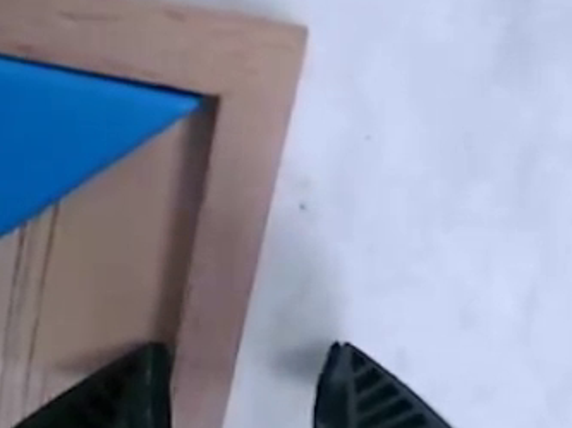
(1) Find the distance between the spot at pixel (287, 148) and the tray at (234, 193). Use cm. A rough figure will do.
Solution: 1 cm
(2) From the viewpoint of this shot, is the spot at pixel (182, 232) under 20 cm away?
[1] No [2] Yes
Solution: 2
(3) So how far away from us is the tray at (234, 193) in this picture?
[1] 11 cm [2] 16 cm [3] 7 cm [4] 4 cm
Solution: 1
